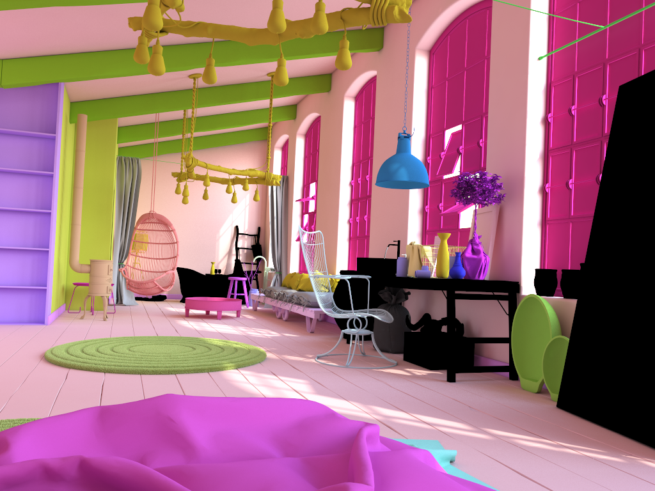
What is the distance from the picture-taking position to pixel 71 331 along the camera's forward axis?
646cm

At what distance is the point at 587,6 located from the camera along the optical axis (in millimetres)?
4507

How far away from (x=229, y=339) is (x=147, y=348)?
4.42 ft

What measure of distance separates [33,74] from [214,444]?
6070mm

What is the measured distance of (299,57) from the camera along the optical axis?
24.0 ft

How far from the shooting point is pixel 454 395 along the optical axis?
3.99m

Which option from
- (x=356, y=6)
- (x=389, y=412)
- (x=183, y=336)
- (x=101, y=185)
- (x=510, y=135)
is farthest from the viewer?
(x=101, y=185)

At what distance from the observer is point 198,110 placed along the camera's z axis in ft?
33.6

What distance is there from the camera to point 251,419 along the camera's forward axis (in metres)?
1.60

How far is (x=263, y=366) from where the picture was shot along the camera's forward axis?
188 inches

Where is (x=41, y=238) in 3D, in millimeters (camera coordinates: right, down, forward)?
(-3594, -167, 7123)

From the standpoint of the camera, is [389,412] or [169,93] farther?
[169,93]

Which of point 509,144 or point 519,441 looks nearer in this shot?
point 519,441

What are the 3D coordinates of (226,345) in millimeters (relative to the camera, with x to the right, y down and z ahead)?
(-988, 912, 5530)

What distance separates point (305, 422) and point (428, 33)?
19.3 feet

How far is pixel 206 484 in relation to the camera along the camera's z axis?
1.16 metres

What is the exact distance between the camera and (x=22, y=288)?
7.05m

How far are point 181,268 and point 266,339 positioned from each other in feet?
18.0

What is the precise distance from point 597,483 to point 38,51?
6.42 m

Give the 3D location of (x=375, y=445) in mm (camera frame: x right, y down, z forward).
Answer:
(134, 542, 1591)

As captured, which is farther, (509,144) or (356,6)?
(356,6)

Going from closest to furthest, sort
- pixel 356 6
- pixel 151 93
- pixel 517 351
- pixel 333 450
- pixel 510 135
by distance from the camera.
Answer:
pixel 333 450, pixel 517 351, pixel 510 135, pixel 356 6, pixel 151 93

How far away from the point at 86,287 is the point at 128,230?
1.76 meters
